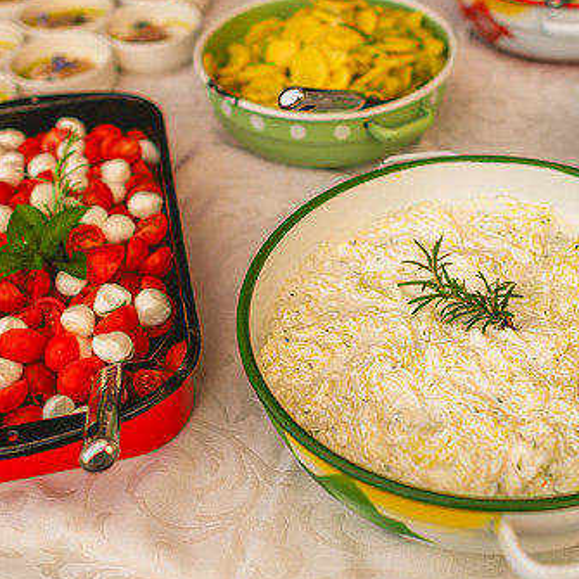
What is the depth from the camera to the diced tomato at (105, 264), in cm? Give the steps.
Edge pixels: (105, 243), (105, 283)
Actual span across the view ≈ 4.3 cm
Apparent span = 283 - 243 = 40 px
Focal length ≈ 860 px
Depth = focal length · actual span / apparent span = 860 · 4.3 / 40 = 92.5 cm
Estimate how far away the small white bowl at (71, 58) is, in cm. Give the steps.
Edge pixels: (10, 67), (115, 61)
Actual span across the view ≈ 17.8 cm
Apparent span = √((115 - 10)² + (67 - 61)²) = 105 px
Depth = focal length · actual span / apparent span = 860 · 17.8 / 105 = 145.8 cm
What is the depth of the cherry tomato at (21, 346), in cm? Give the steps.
Edge pixels: (0, 346), (45, 346)
Actual span across the view ≈ 5.0 cm
Apparent span = 45 - 0 = 45 px
Depth = focal length · actual span / apparent span = 860 · 5.0 / 45 = 95.6 cm
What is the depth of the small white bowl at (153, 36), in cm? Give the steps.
Edge pixels: (105, 25), (202, 25)
Actual span across the view ≈ 16.8 cm
Apparent span = 202 - 105 = 97 px
Depth = focal length · actual span / apparent span = 860 · 16.8 / 97 = 148.9 cm
